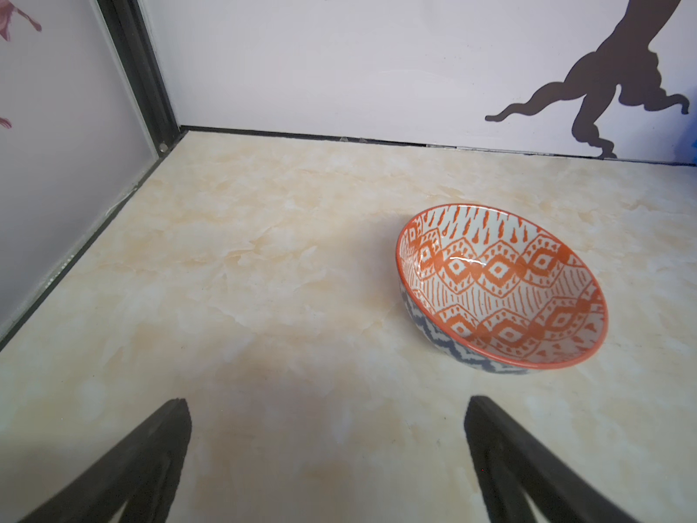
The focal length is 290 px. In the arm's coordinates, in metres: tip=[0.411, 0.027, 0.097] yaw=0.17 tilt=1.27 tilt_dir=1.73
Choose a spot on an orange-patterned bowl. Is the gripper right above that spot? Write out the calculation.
Orange-patterned bowl: at (505, 300)
Where the gripper would land: (318, 480)
Gap right in the picture ≈ 0.135 m
Gap up in the picture ≈ 0.095 m
Picture right, in the arm's axes = (cos(yaw), sin(yaw)) = (cos(0.17), sin(0.17)) = (0.986, 0.169)
Picture up, in the arm's axes = (-sin(yaw), cos(yaw)) = (-0.169, 0.986)
Move = gap right · picture right + gap up · picture up = 0.135 · (0.986, 0.169) + 0.095 · (-0.169, 0.986) = (0.117, 0.116) m
Goal = tip + move = (0.411, 0.027) + (0.117, 0.116) = (0.528, 0.143) m
Distance to move = √(0.117² + 0.116²) = 0.165 m
Lined up (within 0.02 m)? 0.165 ≥ 0.02, so no
